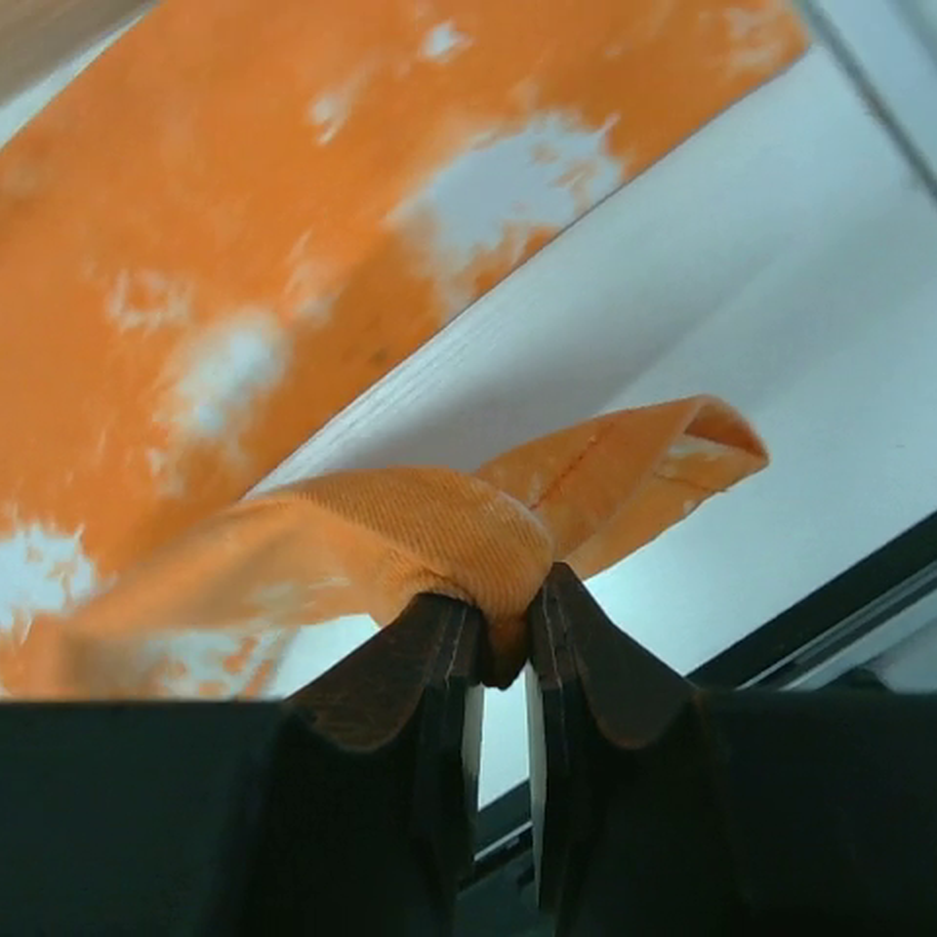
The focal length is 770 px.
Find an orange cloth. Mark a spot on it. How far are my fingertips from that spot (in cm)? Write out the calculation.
Where the fingertips would meet: pixel (492, 562), depth: about 14.9 cm
Orange cloth: pixel (270, 194), depth: about 29.9 cm
Ahead = object depth - fingertip depth = 29.9 - 14.9 = 15.0 cm
Right of the fingertips: about -9.0 cm
Down from the fingertips: about -12.5 cm
Total distance = sqrt(ahead^2 + right^2 + down^2) = sqrt(15.0^2 + (-9.0)^2 + (-12.5)^2) = 21.5 cm
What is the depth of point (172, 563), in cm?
32.9
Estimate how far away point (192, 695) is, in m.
0.362
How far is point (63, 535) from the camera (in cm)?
34.8
